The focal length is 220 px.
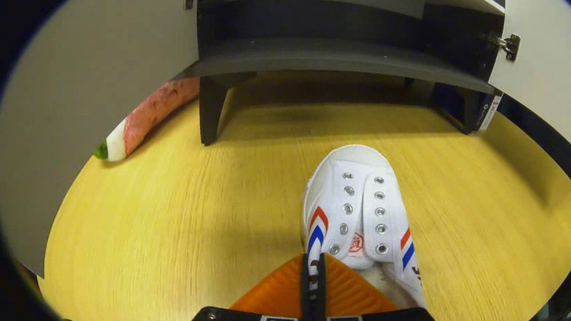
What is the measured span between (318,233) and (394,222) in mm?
56

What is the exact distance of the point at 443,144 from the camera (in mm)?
272

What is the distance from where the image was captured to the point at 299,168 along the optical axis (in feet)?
0.78

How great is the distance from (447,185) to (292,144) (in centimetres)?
20.4

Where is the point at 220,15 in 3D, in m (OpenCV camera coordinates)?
(-0.139, -0.322, 0.326)

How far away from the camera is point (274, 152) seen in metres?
0.26

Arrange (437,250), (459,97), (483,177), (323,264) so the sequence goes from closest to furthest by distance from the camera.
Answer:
(323,264) < (437,250) < (483,177) < (459,97)

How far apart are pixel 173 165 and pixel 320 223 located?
0.644 ft

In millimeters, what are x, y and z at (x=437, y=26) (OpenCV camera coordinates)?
(320, -348, 305)

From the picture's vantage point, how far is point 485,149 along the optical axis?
26.5cm

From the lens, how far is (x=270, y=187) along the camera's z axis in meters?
0.22

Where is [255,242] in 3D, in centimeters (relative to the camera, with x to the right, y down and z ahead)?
(-2.7, 7.8, 17.2)

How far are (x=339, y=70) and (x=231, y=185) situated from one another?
0.592 feet

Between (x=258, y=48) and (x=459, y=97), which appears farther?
(x=459, y=97)

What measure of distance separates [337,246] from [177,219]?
15.1 centimetres

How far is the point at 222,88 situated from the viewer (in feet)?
0.80

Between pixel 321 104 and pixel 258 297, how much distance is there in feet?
1.09

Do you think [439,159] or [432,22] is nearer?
[439,159]

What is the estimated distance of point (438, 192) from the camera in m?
0.20

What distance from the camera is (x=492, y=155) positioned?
253 mm

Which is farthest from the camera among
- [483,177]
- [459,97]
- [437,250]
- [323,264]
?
[459,97]

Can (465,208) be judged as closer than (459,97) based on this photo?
Yes

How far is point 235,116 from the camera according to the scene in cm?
32.6
